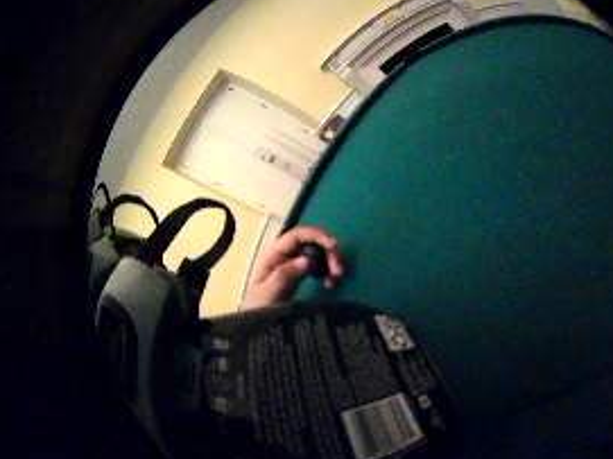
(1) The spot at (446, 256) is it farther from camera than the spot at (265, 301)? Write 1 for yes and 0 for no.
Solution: 0
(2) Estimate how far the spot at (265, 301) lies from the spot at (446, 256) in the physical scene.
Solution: 158 mm
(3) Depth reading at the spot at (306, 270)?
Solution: 171 mm
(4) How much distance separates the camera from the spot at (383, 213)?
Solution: 182 mm
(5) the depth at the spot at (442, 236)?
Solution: 96 mm
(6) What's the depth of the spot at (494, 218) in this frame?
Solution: 62 mm
